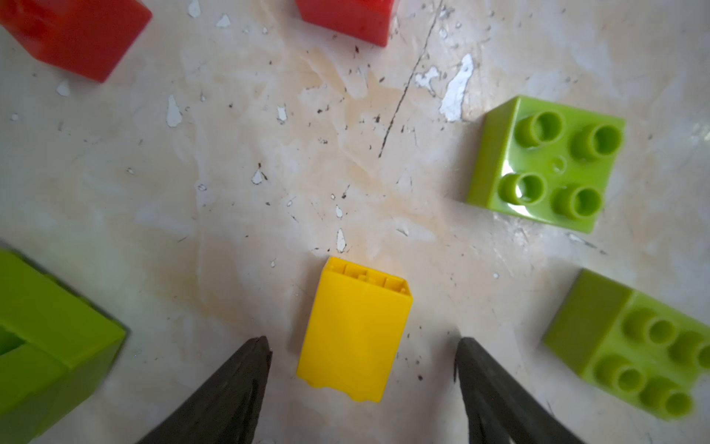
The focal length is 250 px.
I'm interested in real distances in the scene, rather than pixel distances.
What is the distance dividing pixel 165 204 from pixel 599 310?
161 mm

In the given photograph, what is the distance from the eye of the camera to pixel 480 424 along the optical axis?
7.9 centimetres

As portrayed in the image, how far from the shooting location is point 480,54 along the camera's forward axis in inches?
3.42

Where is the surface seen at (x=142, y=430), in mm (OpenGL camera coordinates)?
(-95, -91, -110)

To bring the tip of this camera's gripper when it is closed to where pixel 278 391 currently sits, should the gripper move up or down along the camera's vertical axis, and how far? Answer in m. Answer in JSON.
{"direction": "down", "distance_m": 0.020}

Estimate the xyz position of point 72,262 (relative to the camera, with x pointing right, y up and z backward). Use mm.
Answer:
(-118, -19, -102)

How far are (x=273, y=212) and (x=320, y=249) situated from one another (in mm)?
23

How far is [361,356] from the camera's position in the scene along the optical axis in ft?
0.272

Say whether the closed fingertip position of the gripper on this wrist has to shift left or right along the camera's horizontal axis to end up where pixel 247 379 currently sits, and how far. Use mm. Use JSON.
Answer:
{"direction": "left", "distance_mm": 38}

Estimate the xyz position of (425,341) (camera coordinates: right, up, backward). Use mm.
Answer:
(28, -49, -100)

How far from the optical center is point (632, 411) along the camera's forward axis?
100mm

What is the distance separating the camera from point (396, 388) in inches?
4.03

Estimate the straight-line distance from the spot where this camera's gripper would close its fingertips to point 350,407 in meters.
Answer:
0.028

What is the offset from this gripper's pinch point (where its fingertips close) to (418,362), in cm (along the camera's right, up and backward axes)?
(2.5, -0.7, -0.5)

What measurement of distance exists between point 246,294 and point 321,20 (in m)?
0.099

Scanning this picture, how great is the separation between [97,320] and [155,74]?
3.63 inches

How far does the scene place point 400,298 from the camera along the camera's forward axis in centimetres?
8.0

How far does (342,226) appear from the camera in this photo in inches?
3.77

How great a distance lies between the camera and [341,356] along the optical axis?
8.3 centimetres

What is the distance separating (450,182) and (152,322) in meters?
0.133

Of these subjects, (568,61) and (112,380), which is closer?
(568,61)

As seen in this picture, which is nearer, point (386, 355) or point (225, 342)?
point (386, 355)

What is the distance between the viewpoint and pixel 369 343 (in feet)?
0.269

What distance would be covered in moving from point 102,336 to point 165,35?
4.27 inches
